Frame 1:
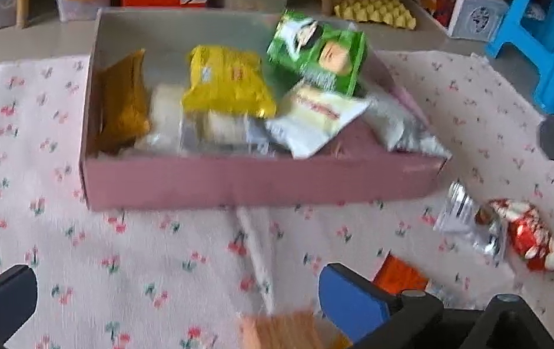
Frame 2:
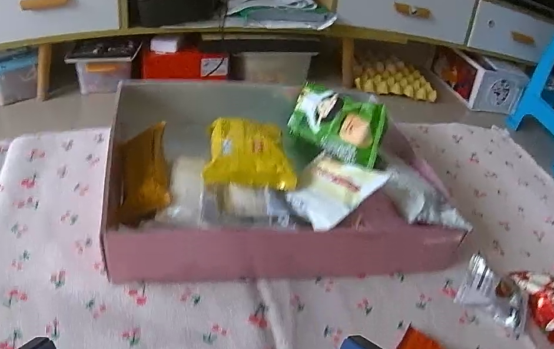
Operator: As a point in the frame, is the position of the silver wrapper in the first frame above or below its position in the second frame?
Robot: Above
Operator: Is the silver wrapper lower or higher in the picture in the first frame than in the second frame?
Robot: Higher
